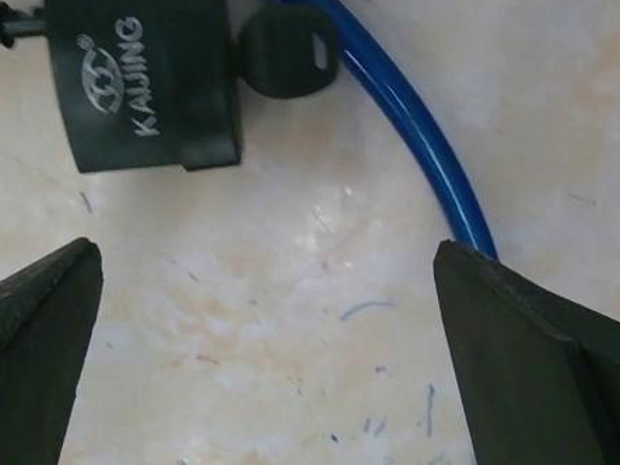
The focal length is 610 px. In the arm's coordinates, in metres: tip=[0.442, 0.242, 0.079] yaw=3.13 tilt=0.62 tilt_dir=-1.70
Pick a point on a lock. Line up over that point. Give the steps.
Lock: at (150, 60)
Spot straight below the gripper: (261, 186)
Error right in the picture ≈ -0.031 m
Error up in the picture ≈ 0.044 m
Picture right, in the arm's axes = (cos(yaw), sin(yaw)) = (cos(3.13), sin(3.13)) = (-1.000, 0.012)
Picture up, in the arm's axes = (-sin(yaw), cos(yaw)) = (-0.012, -1.000)
Move = error right × picture right + error up × picture up = -0.031 × (-1.000, 0.012) + 0.044 × (-0.012, -1.000) = (0.030, -0.044) m
Goal = tip + move = (0.442, 0.242) + (0.030, -0.044) = (0.472, 0.198) m
Distance to move = √(0.030² + (-0.044)²) = 0.053 m
Already lined up (within 0.02 m)? 0.053 ≥ 0.02, so no
